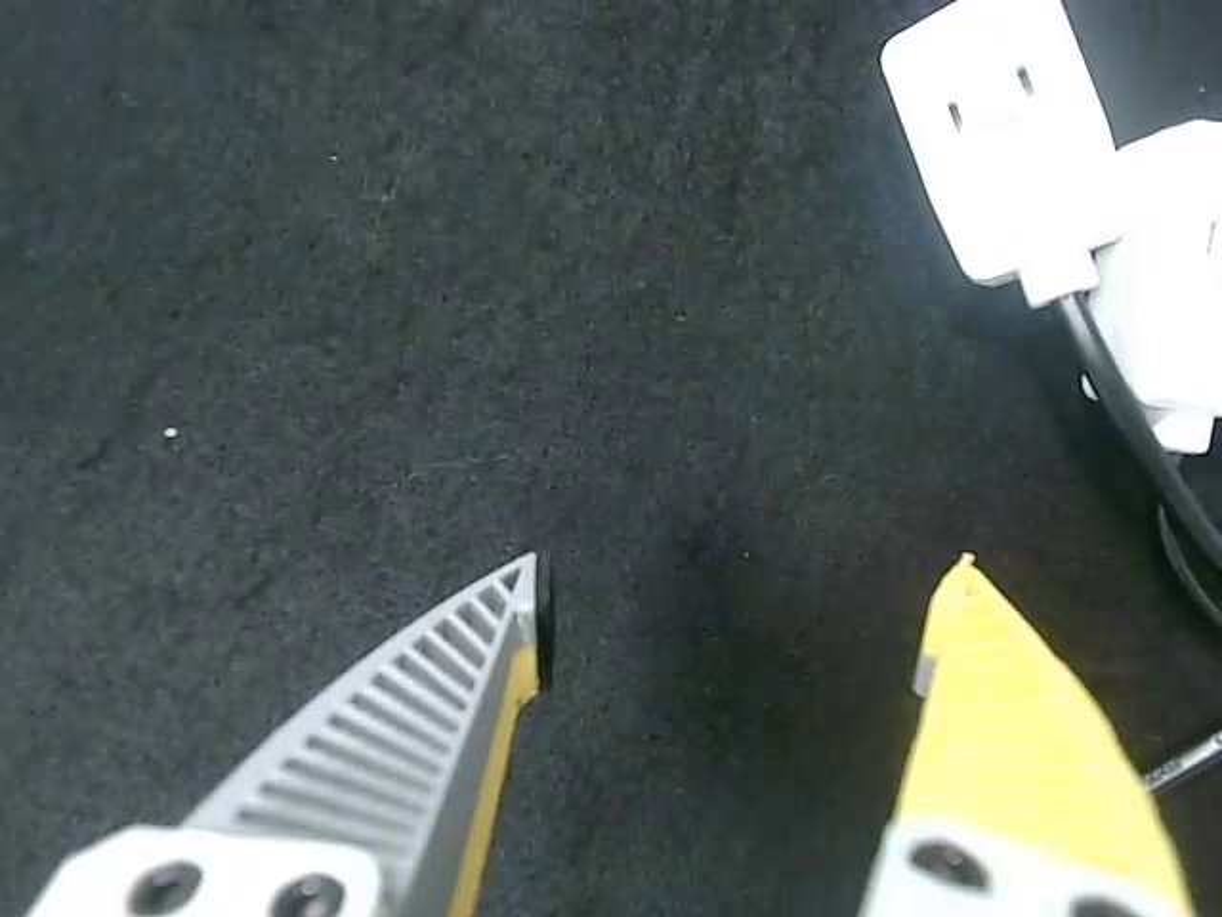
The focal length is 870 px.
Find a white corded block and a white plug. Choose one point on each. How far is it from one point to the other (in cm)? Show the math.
White corded block: pixel (1156, 304), depth: about 15.1 cm
White plug: pixel (990, 85), depth: about 15.4 cm
Difference in the image plane: about 4.8 cm
Depth difference = 15.4 - 15.1 = 0.3 cm
Straight-line distance = sqrt(difference in the image plane^2 + depth difference^2) = sqrt(4.8^2 + 0.3^2) = 4.8 cm
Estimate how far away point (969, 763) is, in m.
0.09
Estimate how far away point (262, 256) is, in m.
0.17
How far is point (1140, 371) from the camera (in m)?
0.15
